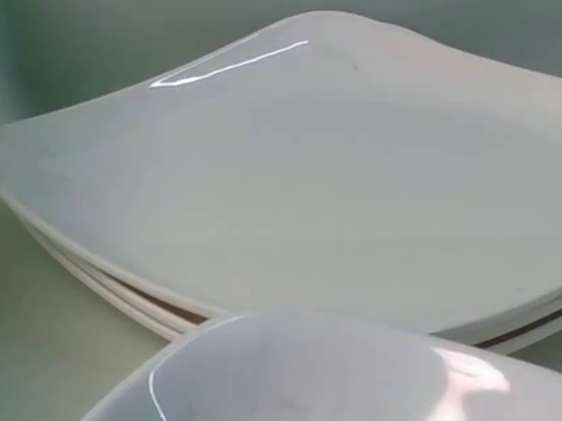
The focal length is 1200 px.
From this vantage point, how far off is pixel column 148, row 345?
Approx. 16.4in.
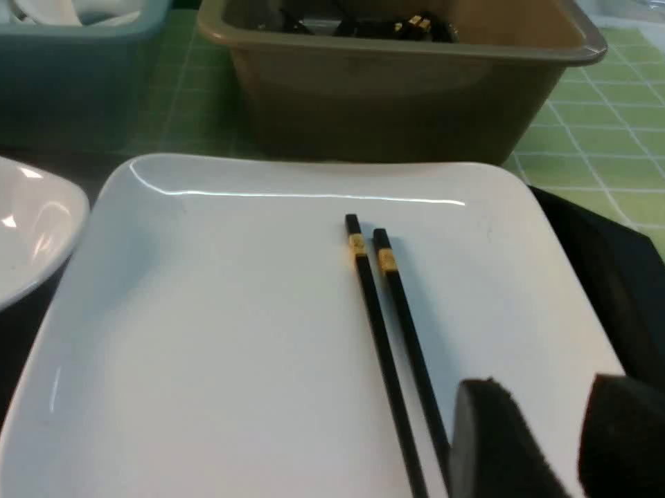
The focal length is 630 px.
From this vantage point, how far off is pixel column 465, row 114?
Approx. 14.8in.
